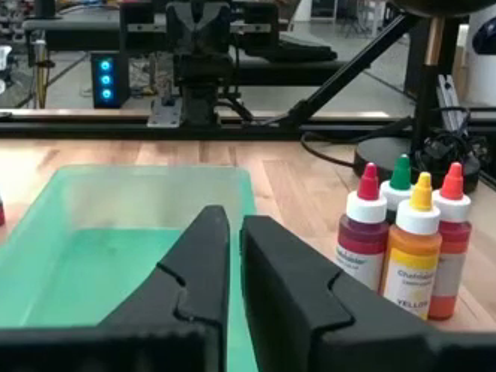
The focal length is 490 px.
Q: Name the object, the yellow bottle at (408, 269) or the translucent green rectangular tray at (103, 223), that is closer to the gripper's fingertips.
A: the yellow bottle
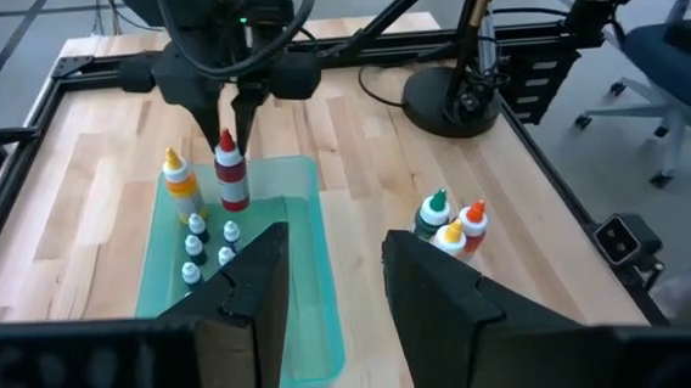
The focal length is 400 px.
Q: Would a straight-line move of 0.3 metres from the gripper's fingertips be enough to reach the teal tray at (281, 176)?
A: no
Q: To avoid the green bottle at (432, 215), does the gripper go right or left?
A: left
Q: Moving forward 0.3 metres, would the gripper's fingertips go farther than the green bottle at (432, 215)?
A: yes
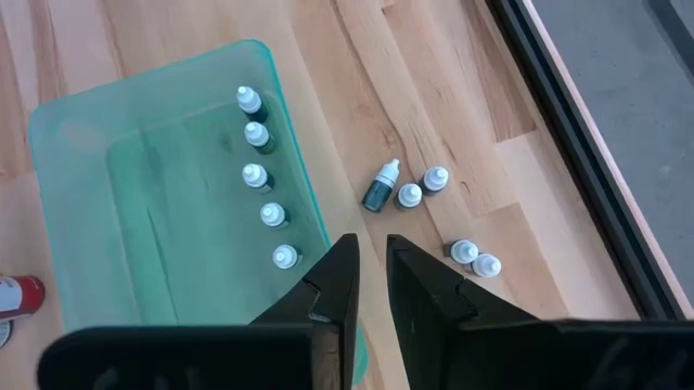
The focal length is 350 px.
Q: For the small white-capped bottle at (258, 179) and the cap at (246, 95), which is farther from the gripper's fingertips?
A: the cap
